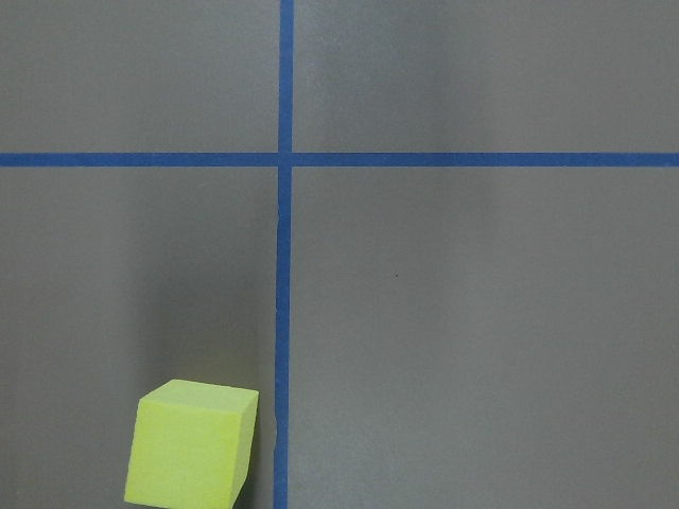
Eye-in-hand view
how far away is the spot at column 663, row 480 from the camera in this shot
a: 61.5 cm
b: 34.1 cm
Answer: b
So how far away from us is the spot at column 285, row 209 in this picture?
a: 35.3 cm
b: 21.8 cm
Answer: a
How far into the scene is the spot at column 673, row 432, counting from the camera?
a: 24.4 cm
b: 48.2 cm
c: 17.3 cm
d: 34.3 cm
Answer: d
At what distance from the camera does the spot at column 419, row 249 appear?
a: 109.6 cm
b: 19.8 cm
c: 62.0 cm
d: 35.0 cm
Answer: d
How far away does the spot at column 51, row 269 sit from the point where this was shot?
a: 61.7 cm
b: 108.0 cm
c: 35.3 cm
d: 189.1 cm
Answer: c
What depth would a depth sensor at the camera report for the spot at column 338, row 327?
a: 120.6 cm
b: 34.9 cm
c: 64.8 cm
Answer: b
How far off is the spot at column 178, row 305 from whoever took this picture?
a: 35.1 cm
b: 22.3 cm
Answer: a
